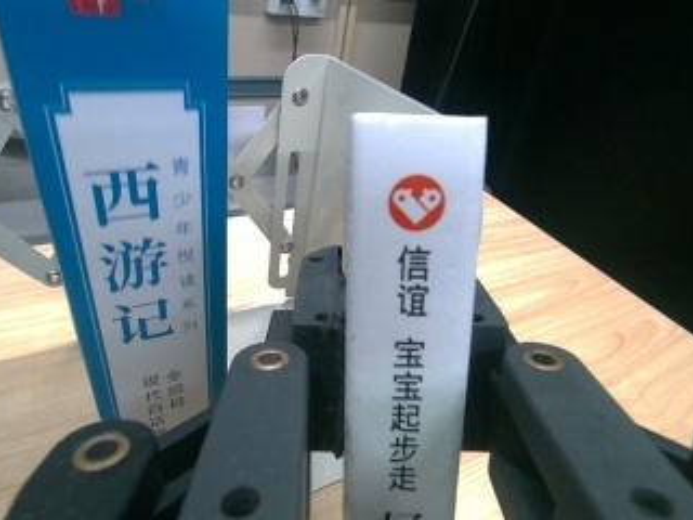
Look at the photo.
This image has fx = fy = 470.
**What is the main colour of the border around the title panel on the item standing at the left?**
Blue

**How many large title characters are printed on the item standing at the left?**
Three

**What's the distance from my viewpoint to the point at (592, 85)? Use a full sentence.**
The point at (592, 85) sits 1197 mm from the camera.

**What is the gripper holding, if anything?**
A slim white book or box with Chinese text

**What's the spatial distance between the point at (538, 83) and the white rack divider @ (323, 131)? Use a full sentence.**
The distance from the point at (538, 83) to the white rack divider @ (323, 131) is 1294 mm.

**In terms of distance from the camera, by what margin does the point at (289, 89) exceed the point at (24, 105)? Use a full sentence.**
The point at (289, 89) sits deeper in the scene than the point at (24, 105), by 191 mm.

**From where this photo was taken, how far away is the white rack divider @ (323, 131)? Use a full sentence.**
The distance from the camera to the white rack divider @ (323, 131) is 269 mm.

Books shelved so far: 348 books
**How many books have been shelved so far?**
348 books

